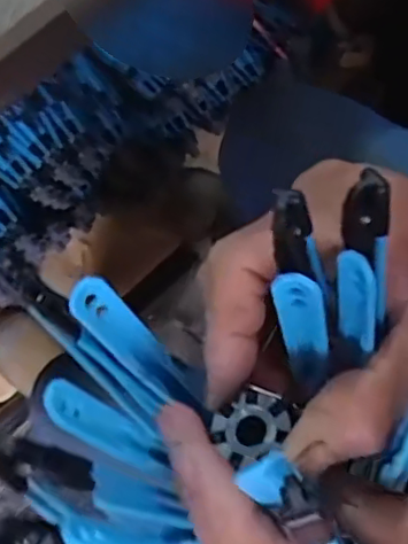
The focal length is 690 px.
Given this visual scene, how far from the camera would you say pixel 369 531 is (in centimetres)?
19.6

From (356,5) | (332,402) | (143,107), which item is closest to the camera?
(332,402)

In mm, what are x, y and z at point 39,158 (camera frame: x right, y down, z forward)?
(-161, -111, 669)

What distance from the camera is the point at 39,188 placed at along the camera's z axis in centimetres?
68.2

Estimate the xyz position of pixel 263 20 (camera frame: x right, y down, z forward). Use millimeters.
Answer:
(75, -316, 842)

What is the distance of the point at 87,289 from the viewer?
0.601 ft

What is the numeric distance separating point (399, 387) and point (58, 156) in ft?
1.779

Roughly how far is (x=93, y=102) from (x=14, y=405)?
1.276 feet

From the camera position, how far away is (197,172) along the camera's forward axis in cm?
89.6

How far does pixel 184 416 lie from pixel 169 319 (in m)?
0.815

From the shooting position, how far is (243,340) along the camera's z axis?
0.630 ft

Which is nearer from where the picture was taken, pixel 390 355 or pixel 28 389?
pixel 390 355

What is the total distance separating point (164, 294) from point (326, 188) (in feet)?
2.718

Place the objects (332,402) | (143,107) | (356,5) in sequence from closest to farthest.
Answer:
(332,402) < (143,107) < (356,5)

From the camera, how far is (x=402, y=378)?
0.611 feet

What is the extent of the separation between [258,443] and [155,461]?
32mm

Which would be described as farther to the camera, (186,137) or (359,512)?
(186,137)

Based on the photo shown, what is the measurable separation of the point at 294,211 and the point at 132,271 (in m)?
0.753

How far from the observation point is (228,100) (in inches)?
33.74

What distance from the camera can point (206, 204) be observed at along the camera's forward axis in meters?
0.896

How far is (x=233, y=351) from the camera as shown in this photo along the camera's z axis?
19.3cm

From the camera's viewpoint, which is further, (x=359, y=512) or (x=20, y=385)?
(x=20, y=385)

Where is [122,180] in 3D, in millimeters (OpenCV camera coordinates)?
(-91, -102, 764)
